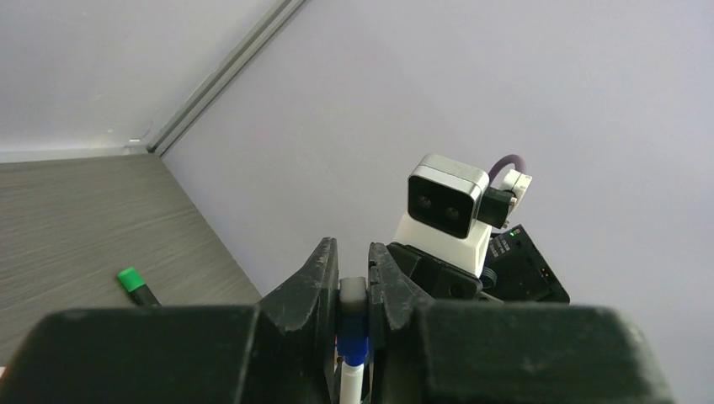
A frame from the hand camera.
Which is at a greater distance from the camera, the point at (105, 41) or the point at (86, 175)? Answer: The point at (86, 175).
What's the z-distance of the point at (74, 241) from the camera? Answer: 518 mm.
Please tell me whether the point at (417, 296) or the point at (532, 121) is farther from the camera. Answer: The point at (532, 121).
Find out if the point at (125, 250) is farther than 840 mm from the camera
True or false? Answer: False.
